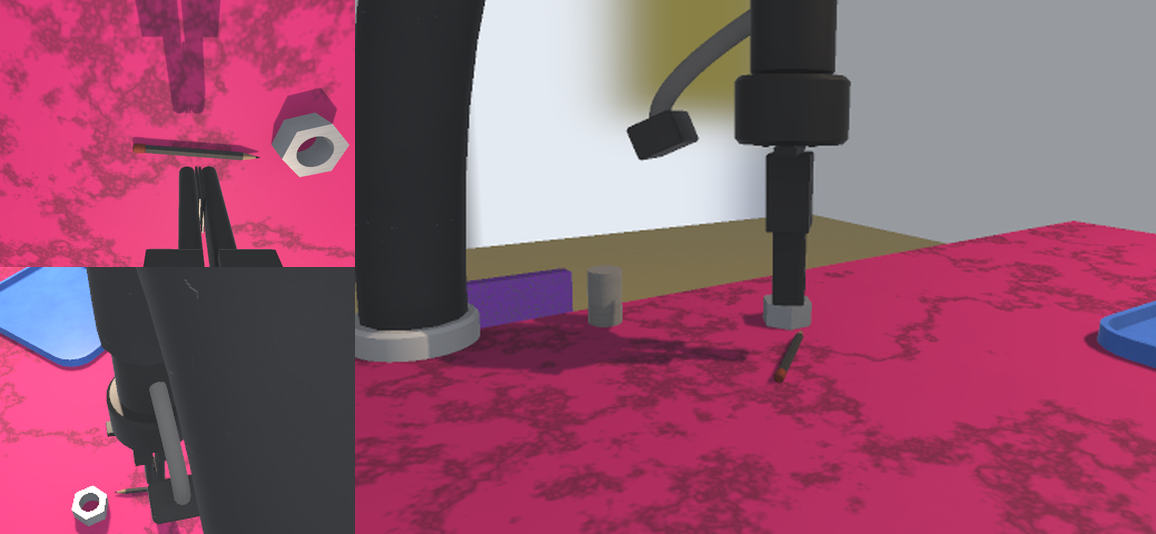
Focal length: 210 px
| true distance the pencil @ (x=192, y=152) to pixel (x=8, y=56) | 14.4 centimeters |
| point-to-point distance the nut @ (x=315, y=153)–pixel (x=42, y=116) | 20.9 centimeters |
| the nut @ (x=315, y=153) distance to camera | 16.0 centimeters |
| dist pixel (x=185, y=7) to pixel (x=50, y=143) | 14.5 centimeters |
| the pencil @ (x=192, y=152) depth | 16.5 centimeters |
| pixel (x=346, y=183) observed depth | 18.3 centimeters |
